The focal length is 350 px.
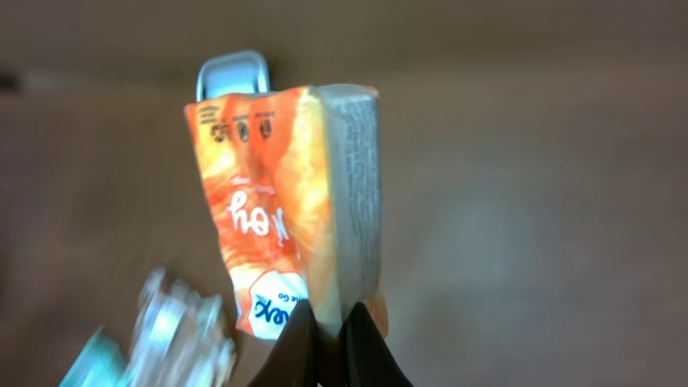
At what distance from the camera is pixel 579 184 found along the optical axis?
334mm

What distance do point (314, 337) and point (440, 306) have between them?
294mm

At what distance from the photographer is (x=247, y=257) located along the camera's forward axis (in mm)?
105

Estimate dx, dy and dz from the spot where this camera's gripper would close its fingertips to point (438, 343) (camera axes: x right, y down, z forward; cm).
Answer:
(9.4, 11.1, 24.0)

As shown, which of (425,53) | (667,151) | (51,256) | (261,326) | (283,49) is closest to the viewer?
(261,326)

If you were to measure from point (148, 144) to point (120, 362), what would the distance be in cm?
28.9

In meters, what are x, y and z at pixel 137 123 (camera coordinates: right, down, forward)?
(-0.306, -0.103, 0.520)

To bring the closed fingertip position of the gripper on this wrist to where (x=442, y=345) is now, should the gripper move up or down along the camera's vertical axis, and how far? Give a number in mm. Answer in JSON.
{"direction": "down", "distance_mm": 113}

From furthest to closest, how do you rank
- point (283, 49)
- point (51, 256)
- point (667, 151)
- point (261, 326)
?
point (51, 256) > point (283, 49) > point (667, 151) > point (261, 326)

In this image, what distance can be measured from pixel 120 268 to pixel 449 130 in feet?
1.49

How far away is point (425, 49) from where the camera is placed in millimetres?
415

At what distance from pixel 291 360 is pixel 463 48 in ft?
1.38

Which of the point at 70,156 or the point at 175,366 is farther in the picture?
the point at 70,156

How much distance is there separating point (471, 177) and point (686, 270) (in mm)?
191

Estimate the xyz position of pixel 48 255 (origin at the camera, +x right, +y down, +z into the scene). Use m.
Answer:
(-0.427, 0.093, 0.505)

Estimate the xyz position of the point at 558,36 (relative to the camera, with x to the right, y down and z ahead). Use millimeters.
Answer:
(235, -169, 374)

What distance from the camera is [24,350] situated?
47.4 cm

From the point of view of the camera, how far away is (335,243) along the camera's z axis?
8.1 cm

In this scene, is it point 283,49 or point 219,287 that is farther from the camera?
point 283,49

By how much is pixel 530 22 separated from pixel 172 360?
54.2 centimetres

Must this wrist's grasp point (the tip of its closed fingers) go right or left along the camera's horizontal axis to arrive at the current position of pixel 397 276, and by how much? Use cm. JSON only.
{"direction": "right", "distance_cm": 5.8}

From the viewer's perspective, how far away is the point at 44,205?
1.747ft

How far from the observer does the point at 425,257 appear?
1.174ft

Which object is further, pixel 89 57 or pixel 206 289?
pixel 89 57

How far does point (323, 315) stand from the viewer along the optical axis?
0.08 meters

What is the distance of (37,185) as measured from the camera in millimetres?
550

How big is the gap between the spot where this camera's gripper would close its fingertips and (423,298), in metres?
0.28
